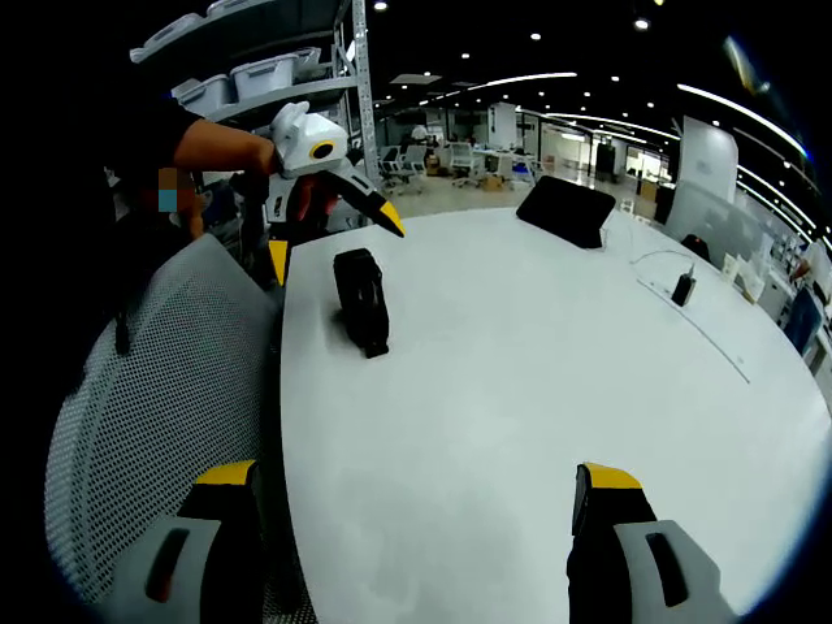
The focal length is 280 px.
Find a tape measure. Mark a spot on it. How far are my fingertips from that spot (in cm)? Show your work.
Where the fingertips would meet: pixel (426, 454), depth ≈ 12.5 cm
Tape measure: pixel (360, 297), depth ≈ 27.1 cm
Forward = object depth − fingertip depth = 27.1 − 12.5 = 14.6 cm
Right of the fingertips ≈ -6.2 cm
Down from the fingertips ≈ -9.4 cm
Straight-line distance = √(forward² + right² + down²) = √(14.6² + (-6.2)² + (-9.4)²) = 18.4 cm
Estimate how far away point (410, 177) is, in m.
3.662
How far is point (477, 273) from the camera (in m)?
0.392
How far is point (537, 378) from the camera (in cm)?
24.0
